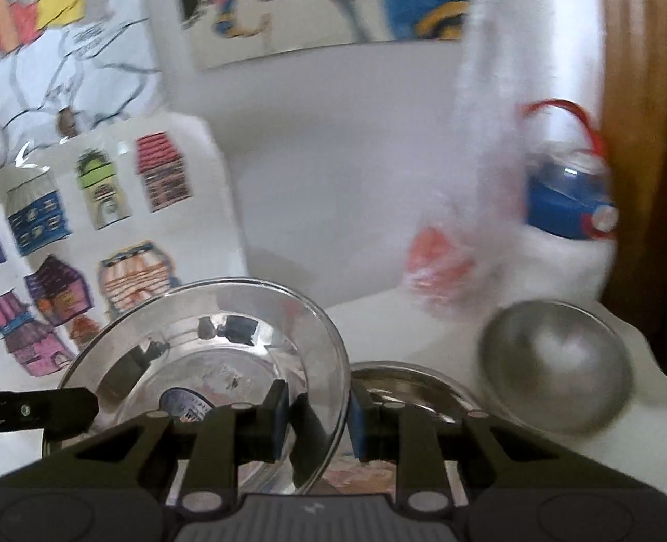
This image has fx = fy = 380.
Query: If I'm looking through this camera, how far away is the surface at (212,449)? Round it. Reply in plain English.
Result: About 0.07 m.
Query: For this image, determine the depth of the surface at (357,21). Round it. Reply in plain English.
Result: Somewhere near 0.25 m.
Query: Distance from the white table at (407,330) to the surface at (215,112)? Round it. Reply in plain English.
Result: approx 0.24 m
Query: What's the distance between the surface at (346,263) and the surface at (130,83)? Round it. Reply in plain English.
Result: Straight line: 0.25 m.
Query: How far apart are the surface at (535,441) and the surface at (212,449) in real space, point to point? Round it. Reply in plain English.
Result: Roughly 0.07 m.
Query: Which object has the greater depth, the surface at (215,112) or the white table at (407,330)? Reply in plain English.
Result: The white table at (407,330) is the more distant one.
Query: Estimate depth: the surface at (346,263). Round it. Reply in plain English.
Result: Looks like 0.37 m.
